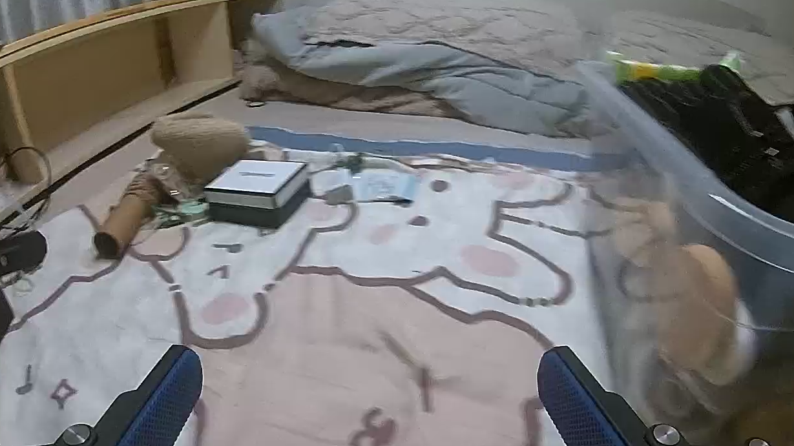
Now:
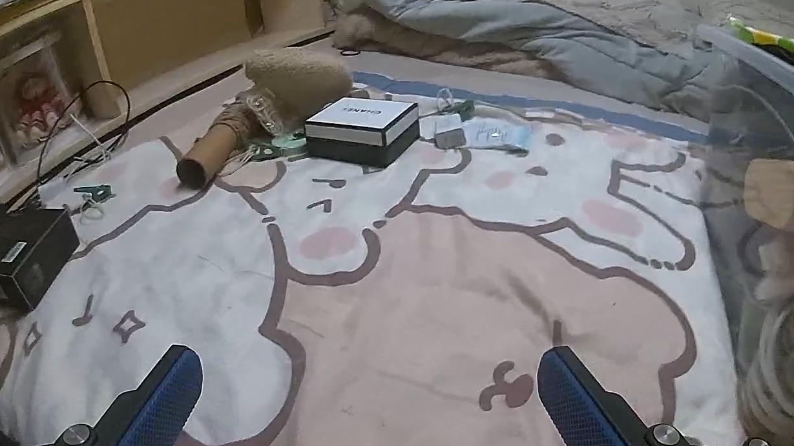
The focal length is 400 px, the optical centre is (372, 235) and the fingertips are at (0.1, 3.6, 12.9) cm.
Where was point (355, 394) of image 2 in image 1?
[246, 443]
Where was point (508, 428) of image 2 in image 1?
out of view
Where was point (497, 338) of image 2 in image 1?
[367, 387]
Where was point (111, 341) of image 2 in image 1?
[50, 407]
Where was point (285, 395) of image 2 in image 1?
out of view
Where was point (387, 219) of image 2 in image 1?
[276, 282]
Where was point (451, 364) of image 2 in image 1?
[327, 413]
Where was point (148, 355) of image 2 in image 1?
[81, 417]
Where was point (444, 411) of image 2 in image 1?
out of view
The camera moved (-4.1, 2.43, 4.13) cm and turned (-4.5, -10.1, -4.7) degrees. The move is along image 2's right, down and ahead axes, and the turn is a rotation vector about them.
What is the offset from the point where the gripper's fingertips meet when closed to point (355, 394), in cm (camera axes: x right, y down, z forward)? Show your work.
Match in image 1: (246, 443)
Lens distortion: too large to triangulate
Estimated depth ≈ 21.0 cm
Right of the camera ≈ -1.0 cm
Down from the camera ≈ 8.9 cm
Offset = (right, down, depth) - fingertips = (-1.0, 8.9, 21.0) - (0.1, 3.6, 12.9) = (-1.1, 5.3, 8.1) cm
Would closing now pinch that exact spot? no
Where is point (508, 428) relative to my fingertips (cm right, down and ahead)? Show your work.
Match in image 1: out of view, so can't triangulate
Estimated depth ≈ 18.2 cm
Right of the camera ≈ 7.1 cm
Down from the camera ≈ 10.0 cm
Offset = (right, down, depth) - fingertips = (7.1, 10.0, 18.2) - (0.1, 3.6, 12.9) = (7.0, 6.4, 5.3) cm
Would closing now pinch that exact spot? no
